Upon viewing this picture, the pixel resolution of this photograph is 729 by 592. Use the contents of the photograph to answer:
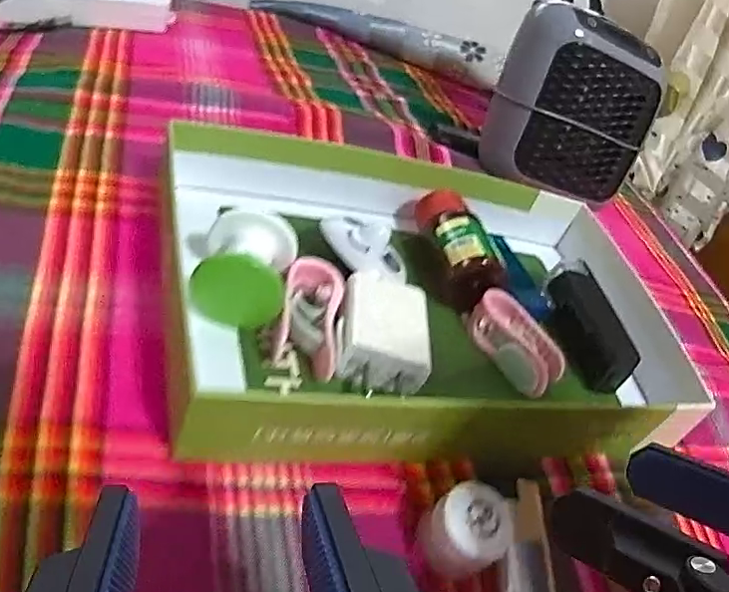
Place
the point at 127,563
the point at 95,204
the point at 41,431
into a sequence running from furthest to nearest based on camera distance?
the point at 95,204 > the point at 41,431 > the point at 127,563

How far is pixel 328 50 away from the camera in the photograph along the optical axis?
497 mm

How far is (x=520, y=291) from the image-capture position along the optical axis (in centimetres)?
27.9

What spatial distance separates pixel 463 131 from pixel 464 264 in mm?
209

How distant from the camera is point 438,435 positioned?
19.4 centimetres

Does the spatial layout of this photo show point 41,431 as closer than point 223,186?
Yes

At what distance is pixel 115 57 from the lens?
35.6 cm

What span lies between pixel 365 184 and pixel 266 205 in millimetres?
50

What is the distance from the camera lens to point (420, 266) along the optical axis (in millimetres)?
290

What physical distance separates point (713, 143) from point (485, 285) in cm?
86.9

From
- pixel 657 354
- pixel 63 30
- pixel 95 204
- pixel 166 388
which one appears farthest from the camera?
pixel 63 30

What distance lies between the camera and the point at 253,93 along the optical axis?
0.361m

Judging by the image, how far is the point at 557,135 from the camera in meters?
0.371

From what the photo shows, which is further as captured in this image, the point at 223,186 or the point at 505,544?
the point at 223,186

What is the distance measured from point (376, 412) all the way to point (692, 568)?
0.098 meters

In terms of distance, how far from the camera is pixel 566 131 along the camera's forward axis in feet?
1.215

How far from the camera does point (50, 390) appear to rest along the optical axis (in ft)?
0.556

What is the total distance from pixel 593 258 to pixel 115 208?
0.836 ft

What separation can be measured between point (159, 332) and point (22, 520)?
8.4 cm

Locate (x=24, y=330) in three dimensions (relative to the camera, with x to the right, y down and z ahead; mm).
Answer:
(-112, 10, 182)

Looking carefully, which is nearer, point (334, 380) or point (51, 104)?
point (334, 380)

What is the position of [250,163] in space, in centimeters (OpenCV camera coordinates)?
(-5.0, -6.0, 27.0)

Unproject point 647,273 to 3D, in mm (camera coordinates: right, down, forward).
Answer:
(205, -19, 408)
